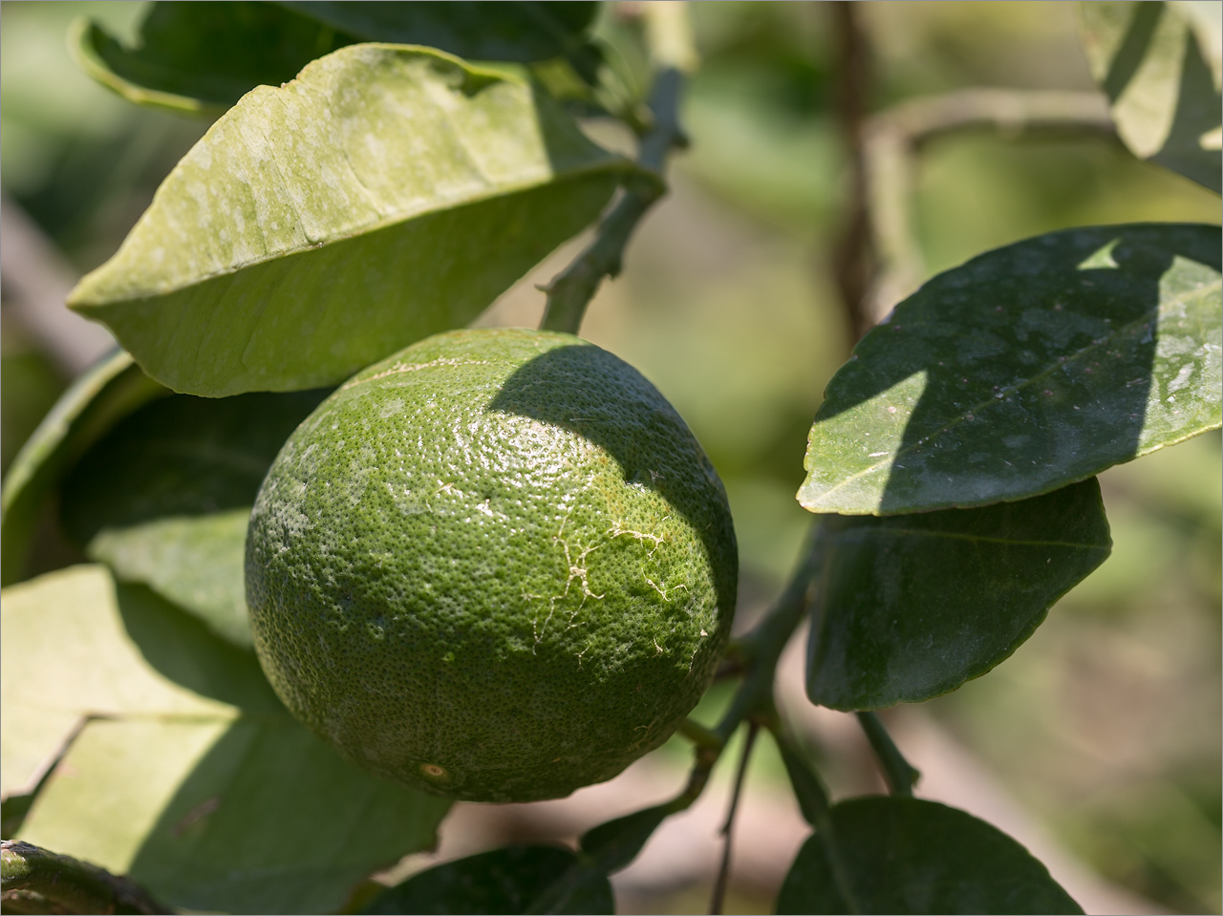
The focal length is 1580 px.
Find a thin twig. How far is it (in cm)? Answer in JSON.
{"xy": [618, 218], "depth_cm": 24.1}
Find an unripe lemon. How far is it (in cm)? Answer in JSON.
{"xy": [492, 567], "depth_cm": 18.8}
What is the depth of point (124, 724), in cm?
24.7
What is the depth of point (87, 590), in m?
0.26
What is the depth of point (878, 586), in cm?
20.8
